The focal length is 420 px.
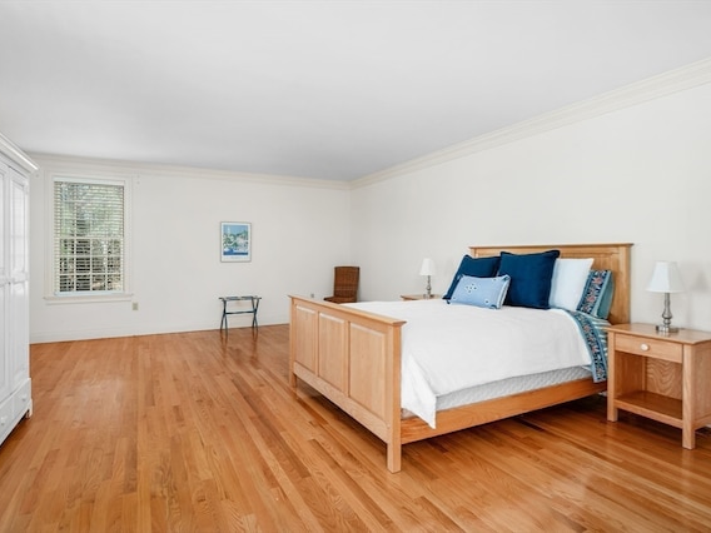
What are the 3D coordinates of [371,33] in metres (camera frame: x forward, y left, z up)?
(2.49, -0.09, 1.39)

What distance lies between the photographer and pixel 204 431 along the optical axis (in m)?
2.79

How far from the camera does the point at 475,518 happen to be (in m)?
1.87

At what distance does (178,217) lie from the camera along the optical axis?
626 cm

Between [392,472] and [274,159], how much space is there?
4505mm

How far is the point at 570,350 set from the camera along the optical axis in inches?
117

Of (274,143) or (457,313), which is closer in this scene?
(457,313)

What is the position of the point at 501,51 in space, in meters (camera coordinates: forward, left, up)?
(2.73, -0.95, 1.40)

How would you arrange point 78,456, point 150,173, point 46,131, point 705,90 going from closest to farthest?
point 78,456 < point 705,90 < point 46,131 < point 150,173

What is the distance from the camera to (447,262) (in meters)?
5.19

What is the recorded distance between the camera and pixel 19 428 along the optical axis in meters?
2.80

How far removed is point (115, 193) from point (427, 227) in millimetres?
4425

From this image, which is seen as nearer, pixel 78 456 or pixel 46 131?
pixel 78 456

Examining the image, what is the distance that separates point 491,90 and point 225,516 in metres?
3.38

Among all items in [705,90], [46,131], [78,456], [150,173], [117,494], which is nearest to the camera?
[117,494]

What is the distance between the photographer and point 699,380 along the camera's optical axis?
262 centimetres

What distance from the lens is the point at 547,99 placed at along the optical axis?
11.7 ft

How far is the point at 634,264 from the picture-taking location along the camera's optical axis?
3.32m

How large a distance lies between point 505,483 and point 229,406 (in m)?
2.06

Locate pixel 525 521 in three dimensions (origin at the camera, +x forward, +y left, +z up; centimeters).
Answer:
(186, -75, -112)

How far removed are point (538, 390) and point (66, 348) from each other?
5386 mm

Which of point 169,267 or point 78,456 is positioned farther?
point 169,267

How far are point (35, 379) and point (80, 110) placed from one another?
2.54 metres
